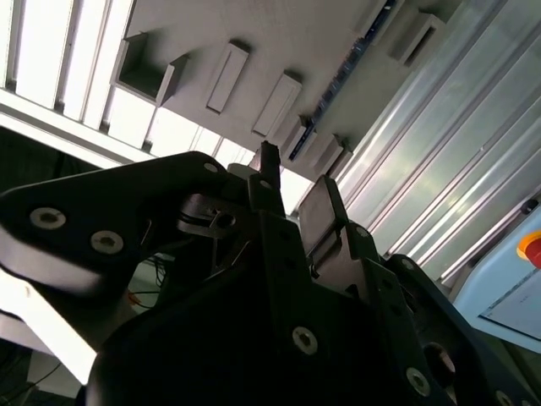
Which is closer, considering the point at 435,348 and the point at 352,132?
the point at 435,348

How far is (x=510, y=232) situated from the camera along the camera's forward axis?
0.325 m

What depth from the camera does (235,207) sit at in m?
0.109

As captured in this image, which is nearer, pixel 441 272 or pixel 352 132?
pixel 352 132

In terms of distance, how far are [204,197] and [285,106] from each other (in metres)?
0.187

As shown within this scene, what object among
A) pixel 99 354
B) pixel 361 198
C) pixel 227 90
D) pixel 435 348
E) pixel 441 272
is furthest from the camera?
pixel 441 272

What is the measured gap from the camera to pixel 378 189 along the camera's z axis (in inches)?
12.98

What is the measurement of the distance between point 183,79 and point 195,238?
0.202 meters

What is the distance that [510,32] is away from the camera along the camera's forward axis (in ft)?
0.835

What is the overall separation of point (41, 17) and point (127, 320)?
0.288 metres

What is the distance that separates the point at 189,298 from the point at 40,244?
0.031m

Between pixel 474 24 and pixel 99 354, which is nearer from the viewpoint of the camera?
pixel 99 354

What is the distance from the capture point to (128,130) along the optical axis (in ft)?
0.995

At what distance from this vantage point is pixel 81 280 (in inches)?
2.59

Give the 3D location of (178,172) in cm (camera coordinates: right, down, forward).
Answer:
(-2.8, -0.9, 10.3)

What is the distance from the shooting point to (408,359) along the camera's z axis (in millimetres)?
73

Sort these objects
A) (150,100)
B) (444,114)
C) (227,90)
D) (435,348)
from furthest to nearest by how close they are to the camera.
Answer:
(444,114) → (227,90) → (150,100) → (435,348)

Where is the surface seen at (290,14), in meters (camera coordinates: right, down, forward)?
(0.015, -0.137, 0.246)

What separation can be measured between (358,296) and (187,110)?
23.7 centimetres

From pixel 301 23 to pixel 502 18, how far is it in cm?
15.2

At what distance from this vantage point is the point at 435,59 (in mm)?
266

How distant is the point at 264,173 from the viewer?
129 millimetres

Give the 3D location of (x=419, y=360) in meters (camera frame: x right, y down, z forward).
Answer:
(0.034, 0.036, 0.074)
